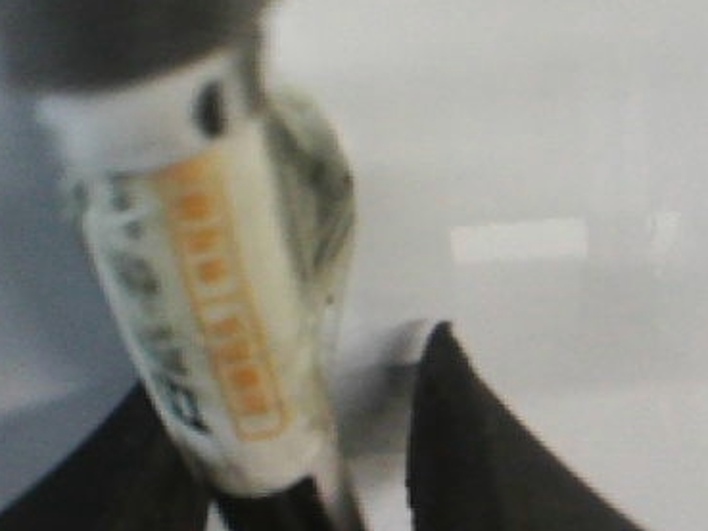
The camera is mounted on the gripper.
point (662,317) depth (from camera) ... 13.1 centimeters
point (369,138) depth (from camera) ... 11.3 centimeters
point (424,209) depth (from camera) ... 11.8 centimeters
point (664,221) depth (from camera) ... 12.4 centimeters
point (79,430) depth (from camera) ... 12.2 centimeters
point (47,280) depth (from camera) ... 10.9 centimeters
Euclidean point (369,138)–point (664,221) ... 4.1 centimeters
